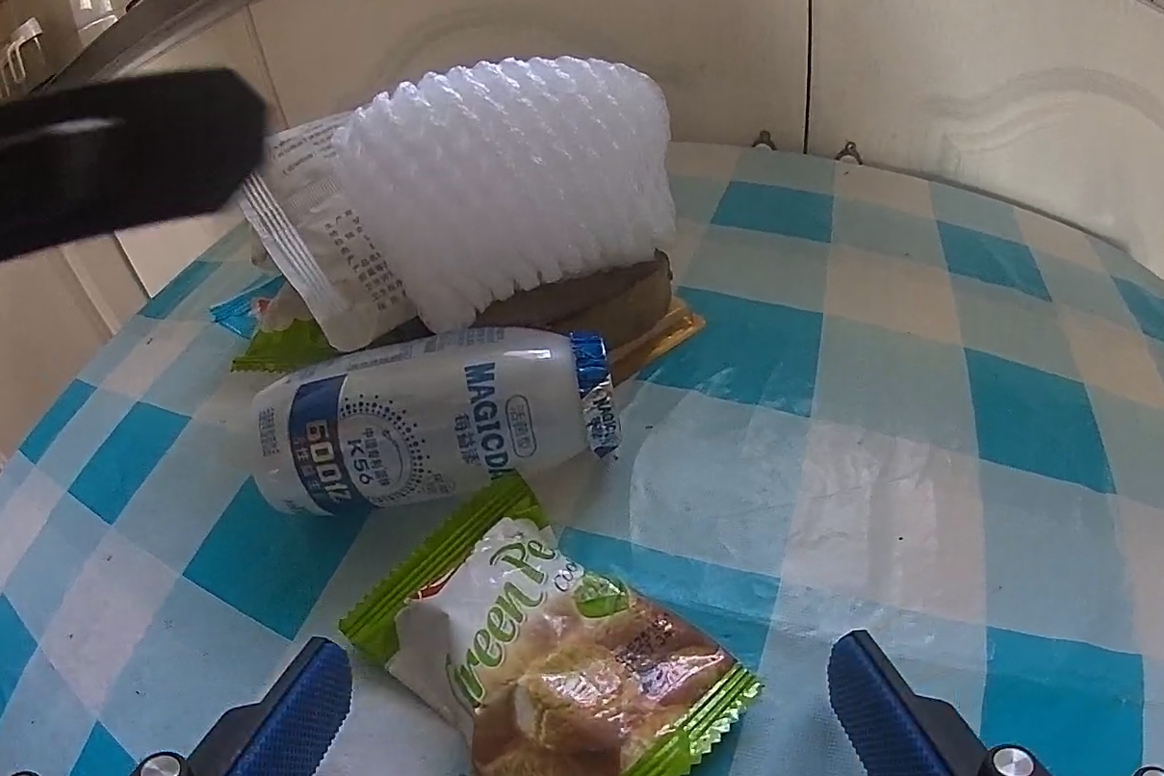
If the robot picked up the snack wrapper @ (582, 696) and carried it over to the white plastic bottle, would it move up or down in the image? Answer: up
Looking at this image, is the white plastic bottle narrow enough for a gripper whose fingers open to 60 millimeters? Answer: Yes
